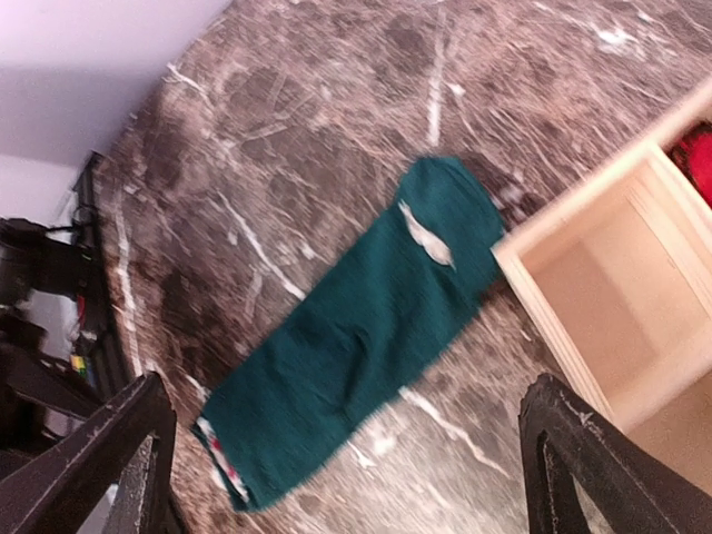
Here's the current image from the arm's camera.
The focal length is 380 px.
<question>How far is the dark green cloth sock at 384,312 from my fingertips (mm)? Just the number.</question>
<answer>119</answer>
